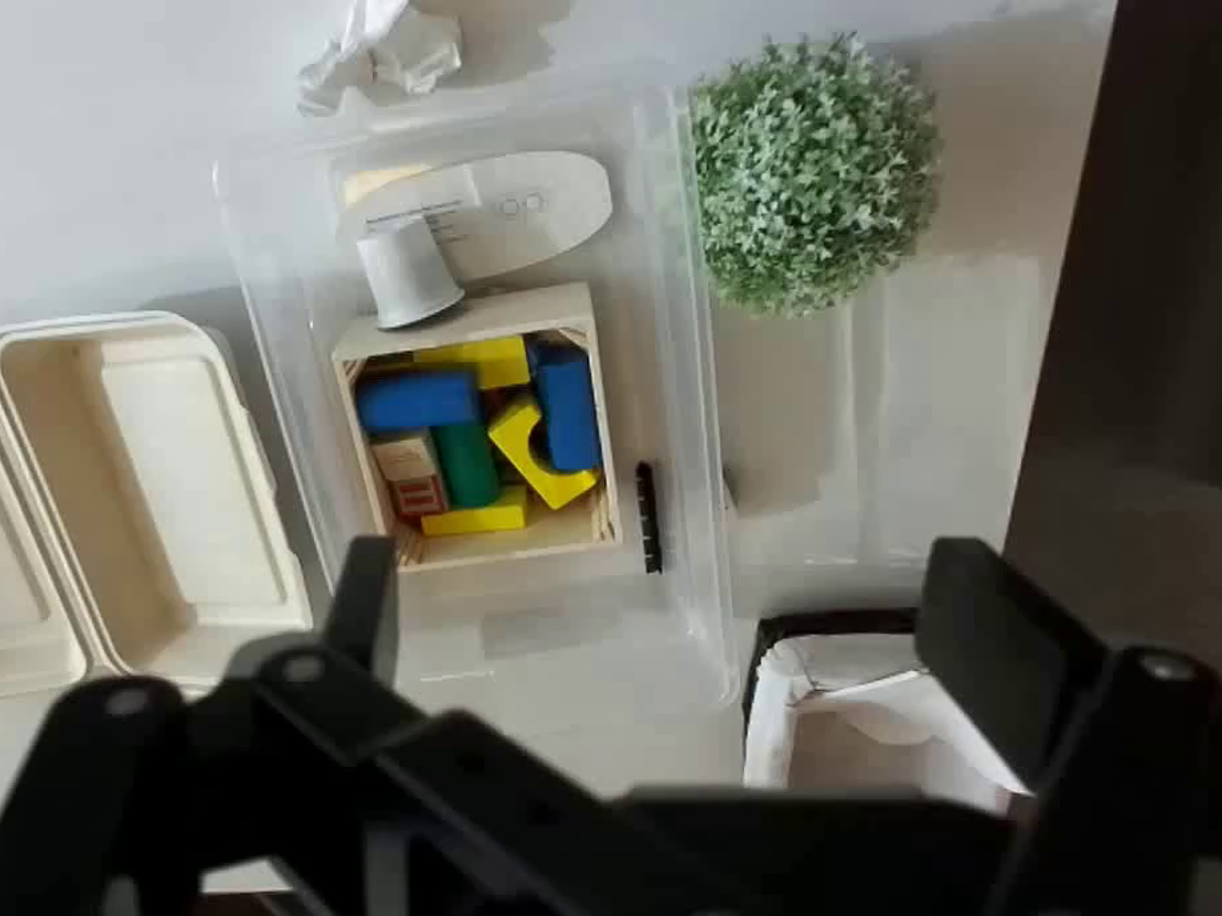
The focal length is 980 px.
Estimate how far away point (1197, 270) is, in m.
1.219
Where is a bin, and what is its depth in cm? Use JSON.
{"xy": [570, 631], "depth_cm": 61.3}
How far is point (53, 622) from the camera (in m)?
0.644
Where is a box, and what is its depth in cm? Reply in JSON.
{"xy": [523, 316], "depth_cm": 49.0}
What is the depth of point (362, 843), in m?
0.098
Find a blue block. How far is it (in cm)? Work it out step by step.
Location: (417, 401)
Edges: (357, 406), (479, 395)
Apparent size = √((479 - 357)² + (406 - 395)²) = 122 px
Real size ≈ 6.4 cm
Distance from the camera = focal length · real size / apparent size = 980 · 6.4 / 122 = 51.4 cm
